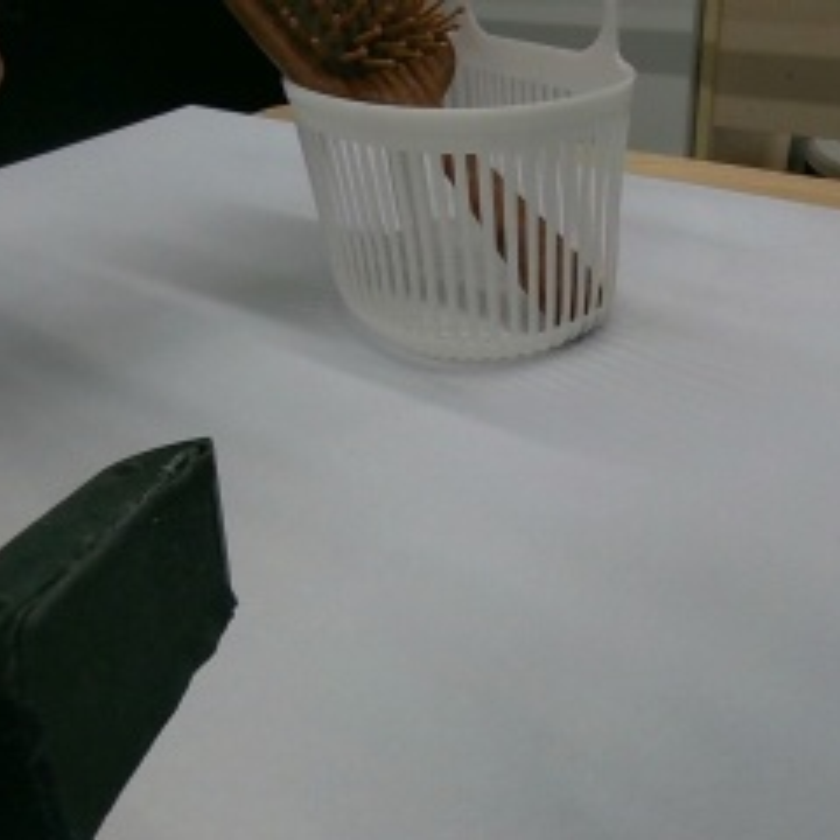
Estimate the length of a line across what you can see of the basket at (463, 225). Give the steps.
True size ≈ 11.7 cm
Opposite edges: (323, 227), (625, 152)
Size in the image = √((625 − 323)² + (227 − 152)²) = 311 px
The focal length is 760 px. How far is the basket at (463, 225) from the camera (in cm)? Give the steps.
Distance = focal length × true size / size in the image = 760 × 11.7 / 311 = 28.6 cm
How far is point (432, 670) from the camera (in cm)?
18.6
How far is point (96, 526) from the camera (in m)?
0.069
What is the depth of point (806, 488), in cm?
22.8
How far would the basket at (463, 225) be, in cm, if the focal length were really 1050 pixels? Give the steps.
Distance = focal length × true size / size in the image = 1050 × 11.7 / 311 = 39.5 cm
